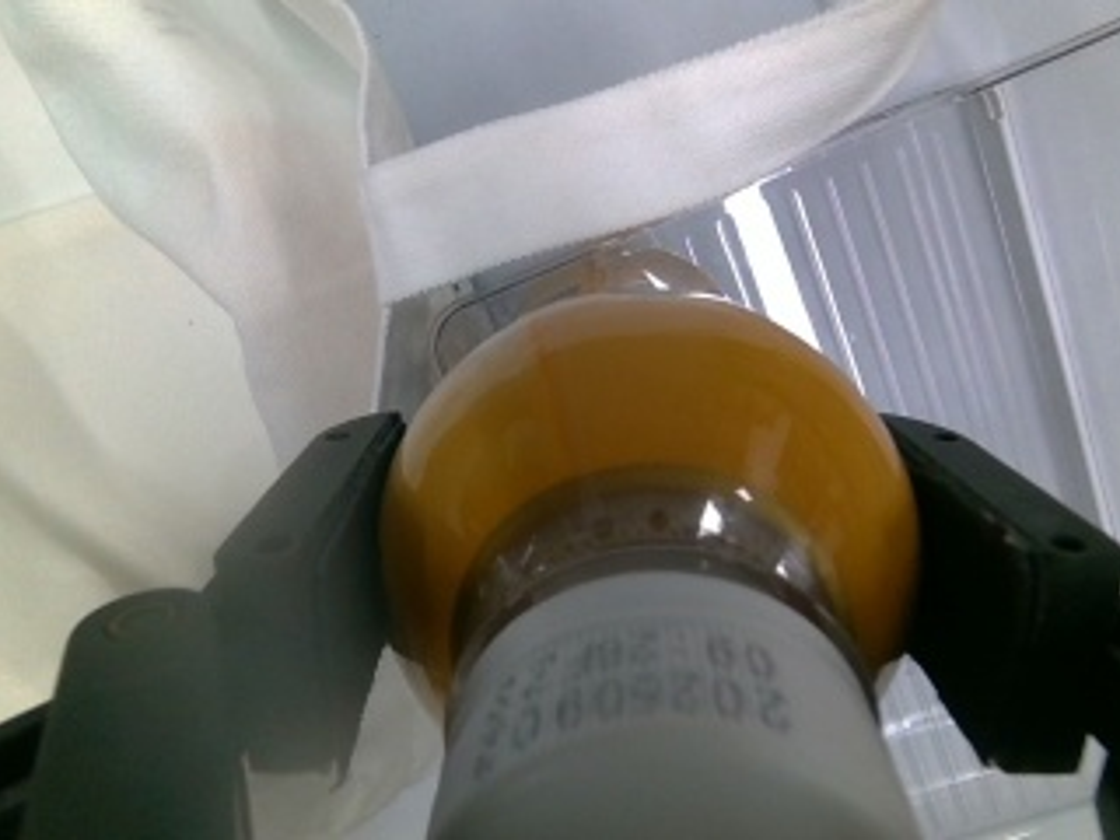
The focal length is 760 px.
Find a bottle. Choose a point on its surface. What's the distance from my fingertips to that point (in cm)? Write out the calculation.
Where the fingertips would meet: at (626, 463), depth ≈ 11.2 cm
Bottle: at (652, 516), depth ≈ 6.9 cm
Ahead = object depth - fingertip depth = 6.9 - 11.2 = -4.3 cm
Right of the fingertips ≈ -0.1 cm
Down from the fingertips ≈ 0.2 cm
Total distance = sqrt(ahead^2 + right^2 + down^2) = sqrt((-4.3)^2 + (-0.1)^2 + 0.2^2) = 4.3 cm
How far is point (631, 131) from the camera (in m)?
0.129
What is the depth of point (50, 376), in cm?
23.7
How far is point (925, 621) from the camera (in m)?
0.086
